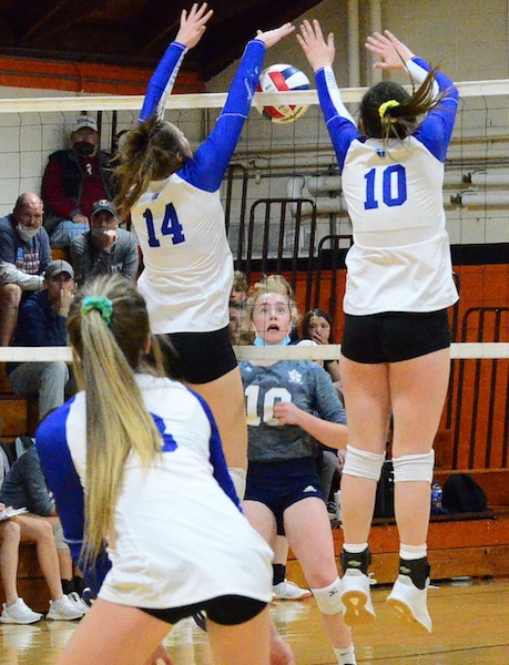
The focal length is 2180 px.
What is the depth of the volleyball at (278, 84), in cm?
906.0
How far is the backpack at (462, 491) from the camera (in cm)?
1540.9
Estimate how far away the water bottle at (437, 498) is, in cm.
1502.7
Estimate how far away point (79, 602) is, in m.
12.597
